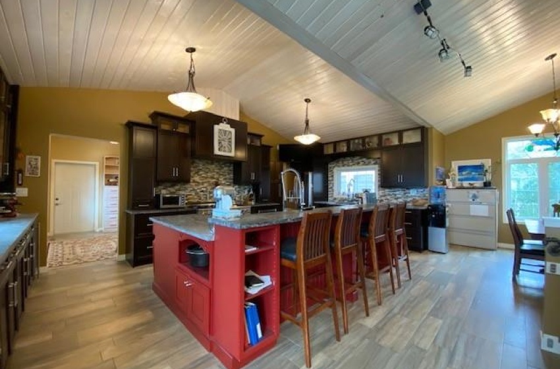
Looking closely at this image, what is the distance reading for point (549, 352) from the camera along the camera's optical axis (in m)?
1.97

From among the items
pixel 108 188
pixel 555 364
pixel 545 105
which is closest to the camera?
pixel 555 364

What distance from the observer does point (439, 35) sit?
9.28ft

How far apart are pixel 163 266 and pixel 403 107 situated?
4.36 metres

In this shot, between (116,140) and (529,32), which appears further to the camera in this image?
(116,140)

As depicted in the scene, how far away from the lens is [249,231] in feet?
6.27

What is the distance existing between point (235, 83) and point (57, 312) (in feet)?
14.0

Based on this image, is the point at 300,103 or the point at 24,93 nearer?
the point at 24,93

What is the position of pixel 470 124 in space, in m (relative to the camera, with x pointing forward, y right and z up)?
(6.04, 4.51, 1.41)

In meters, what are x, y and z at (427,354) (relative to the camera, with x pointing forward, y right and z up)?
(1.95, 1.13, -1.30)

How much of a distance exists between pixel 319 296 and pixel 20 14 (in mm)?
3675

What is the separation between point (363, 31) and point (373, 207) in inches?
73.4

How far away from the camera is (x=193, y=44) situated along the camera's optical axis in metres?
3.08

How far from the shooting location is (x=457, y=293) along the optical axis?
3.09 metres

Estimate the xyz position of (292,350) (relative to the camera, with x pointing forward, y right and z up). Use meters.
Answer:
(1.98, 0.10, -1.29)

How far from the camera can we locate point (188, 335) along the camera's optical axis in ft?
7.13

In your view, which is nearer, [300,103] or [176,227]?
[176,227]

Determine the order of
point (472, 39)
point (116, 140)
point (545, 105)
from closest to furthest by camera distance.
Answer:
point (472, 39) → point (116, 140) → point (545, 105)

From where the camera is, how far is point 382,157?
609 cm

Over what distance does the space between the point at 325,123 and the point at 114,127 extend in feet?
14.1

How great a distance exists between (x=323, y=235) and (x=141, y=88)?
4220 mm

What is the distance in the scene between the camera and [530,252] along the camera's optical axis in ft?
11.2

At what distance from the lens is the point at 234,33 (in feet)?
9.93
